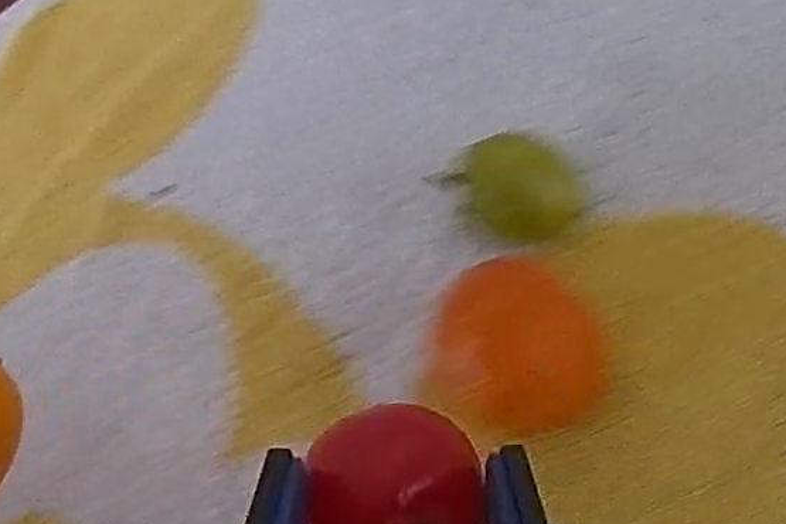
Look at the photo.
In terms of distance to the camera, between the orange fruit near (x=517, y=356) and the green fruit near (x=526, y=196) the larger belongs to the green fruit.
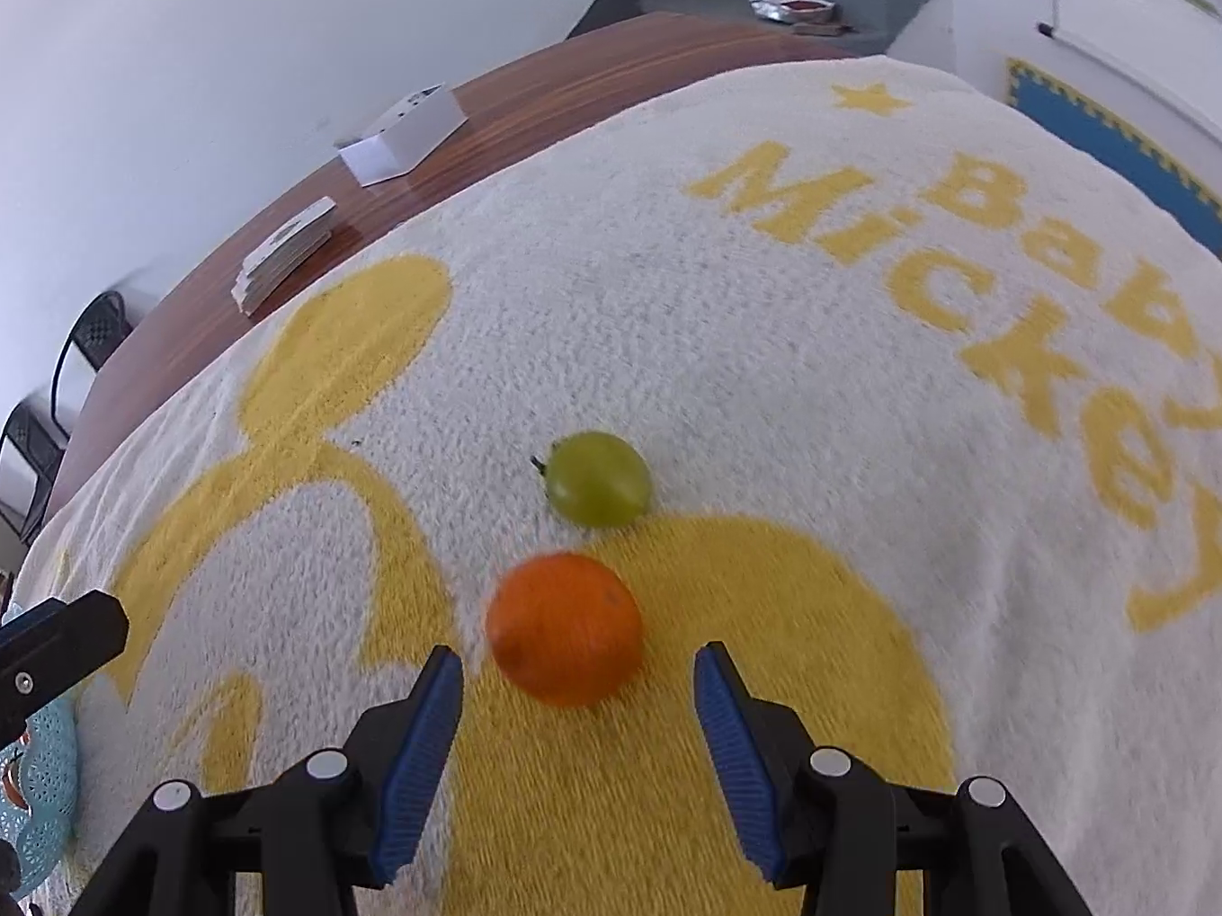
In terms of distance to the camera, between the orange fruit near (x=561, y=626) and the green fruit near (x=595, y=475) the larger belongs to the green fruit.
